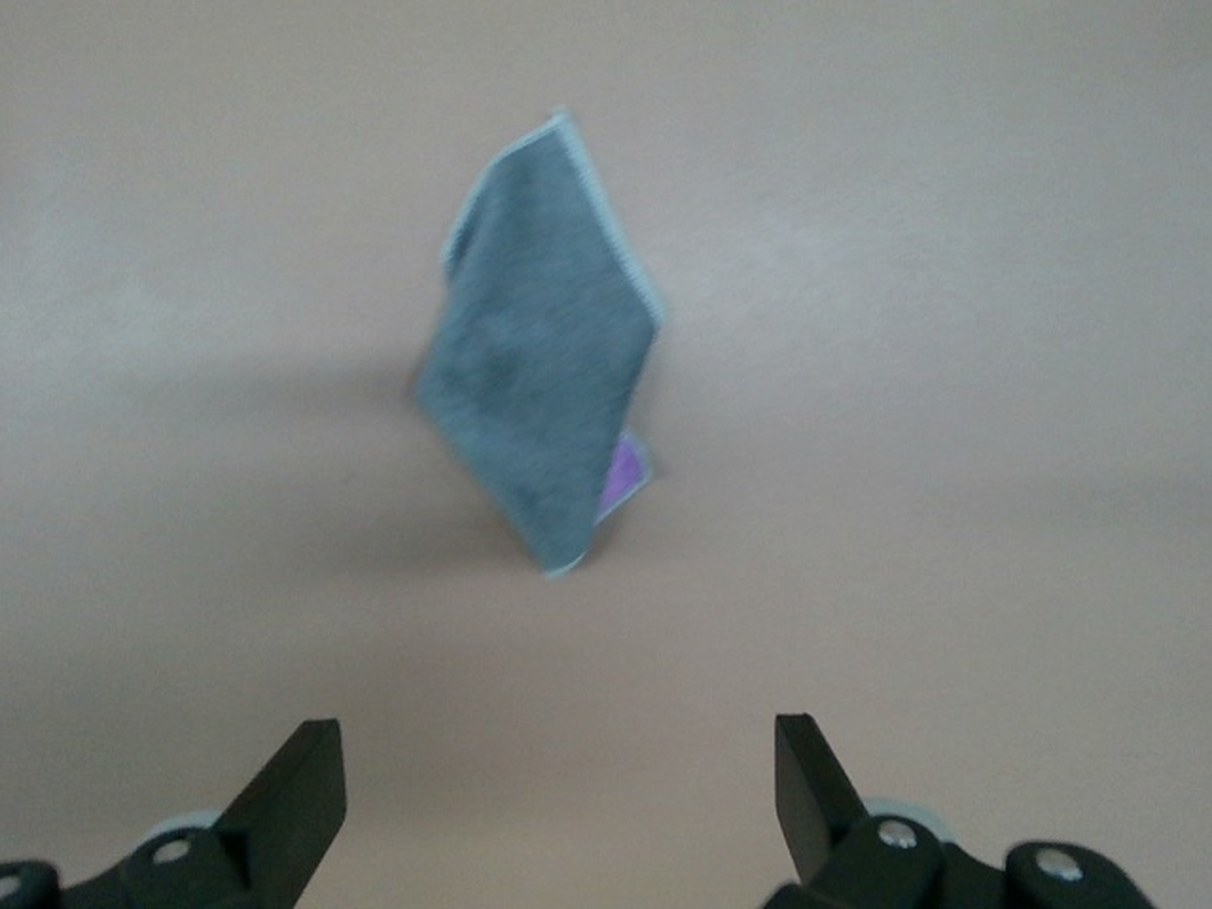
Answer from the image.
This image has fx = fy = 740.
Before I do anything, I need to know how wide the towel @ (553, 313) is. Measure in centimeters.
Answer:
About 15.0 centimeters
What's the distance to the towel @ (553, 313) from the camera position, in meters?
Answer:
About 0.430 meters
